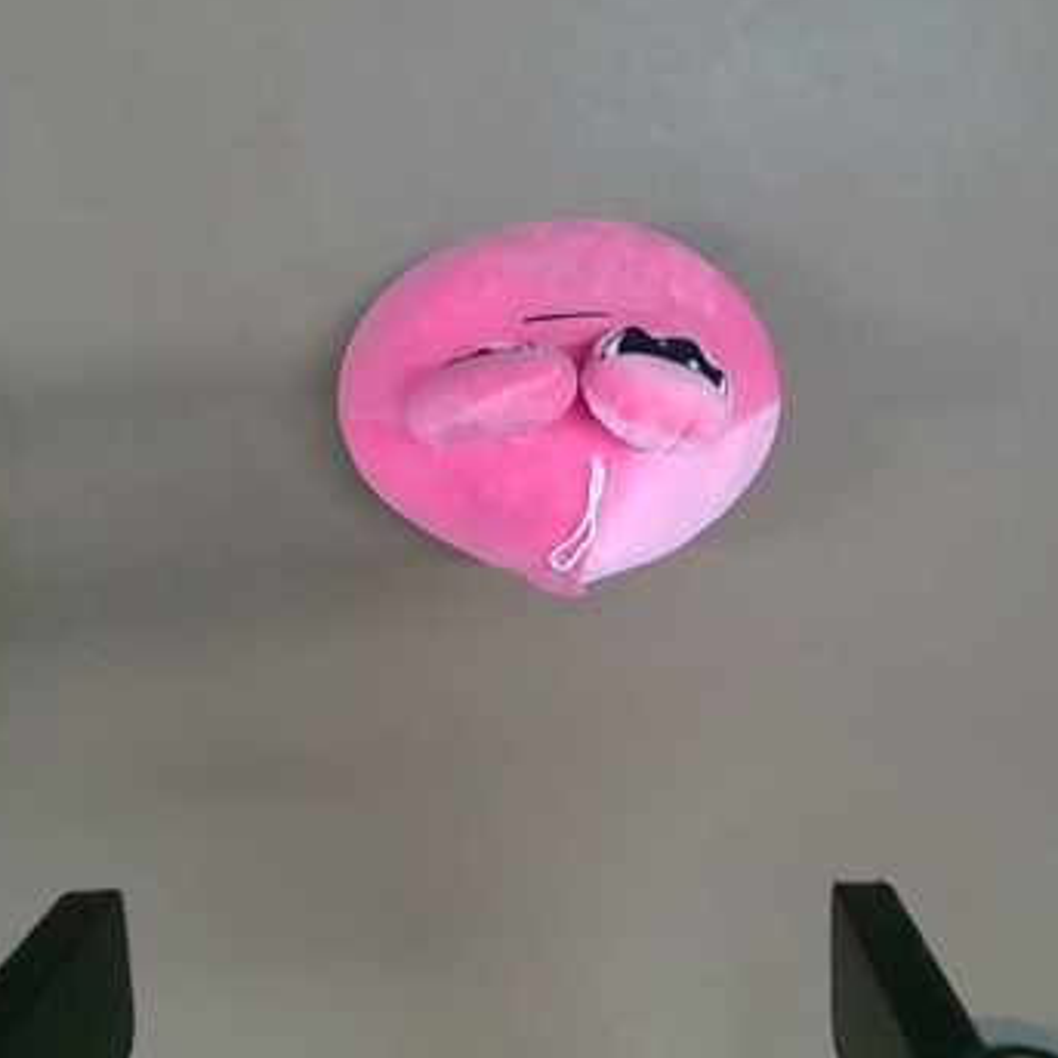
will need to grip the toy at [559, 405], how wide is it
~16.1 centimetres

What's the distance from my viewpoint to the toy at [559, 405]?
~42.0 centimetres

